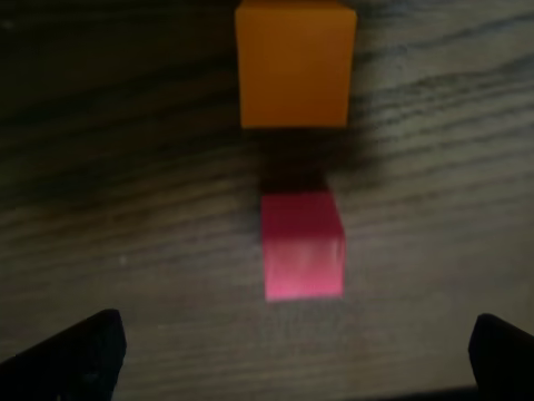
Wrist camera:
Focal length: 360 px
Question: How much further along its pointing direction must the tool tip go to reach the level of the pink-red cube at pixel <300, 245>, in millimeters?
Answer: Along the gripper's pointing direction, the pink-red cube at pixel <300, 245> lies ahead of the fingertips by 22 mm.

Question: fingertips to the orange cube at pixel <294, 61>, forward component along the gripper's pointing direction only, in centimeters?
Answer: Moving straight along its axis, the tool tip reaches the level of the orange cube at pixel <294, 61> after 1.5 cm.

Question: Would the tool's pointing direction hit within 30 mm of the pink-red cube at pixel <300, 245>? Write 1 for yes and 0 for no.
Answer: 1

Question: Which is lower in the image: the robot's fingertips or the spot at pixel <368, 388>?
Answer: In the image, the spot at pixel <368, 388> appears lower than the robot's fingertips.

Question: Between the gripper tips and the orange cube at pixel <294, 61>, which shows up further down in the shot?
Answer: In the shot, the gripper tips appear further down.

